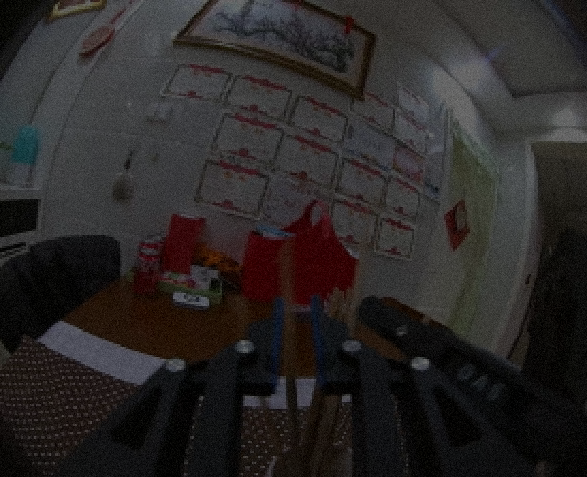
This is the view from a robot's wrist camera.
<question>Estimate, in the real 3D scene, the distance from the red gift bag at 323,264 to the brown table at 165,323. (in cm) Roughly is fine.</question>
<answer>roughly 52 cm</answer>
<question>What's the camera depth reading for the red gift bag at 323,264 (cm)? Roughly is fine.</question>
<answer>Close to 75 cm.</answer>
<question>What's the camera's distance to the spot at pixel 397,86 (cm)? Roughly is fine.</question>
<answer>96 cm.</answer>
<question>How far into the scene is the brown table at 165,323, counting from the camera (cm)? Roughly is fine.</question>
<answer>It's about 40 cm away.</answer>
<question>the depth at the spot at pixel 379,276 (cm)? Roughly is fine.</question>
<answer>Its depth is about 109 cm.</answer>
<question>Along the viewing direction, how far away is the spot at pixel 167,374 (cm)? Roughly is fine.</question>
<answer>Around 6 cm.</answer>
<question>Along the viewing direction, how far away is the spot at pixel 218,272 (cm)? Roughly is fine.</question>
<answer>Somewhere near 71 cm.</answer>
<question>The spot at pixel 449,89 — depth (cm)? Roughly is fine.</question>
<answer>110 cm, roughly.</answer>
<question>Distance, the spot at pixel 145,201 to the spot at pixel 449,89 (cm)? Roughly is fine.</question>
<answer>They're about 206 cm apart.</answer>
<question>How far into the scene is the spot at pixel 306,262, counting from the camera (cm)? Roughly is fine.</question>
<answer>Close to 73 cm.</answer>
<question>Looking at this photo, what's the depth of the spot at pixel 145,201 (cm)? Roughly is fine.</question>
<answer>73 cm or so.</answer>
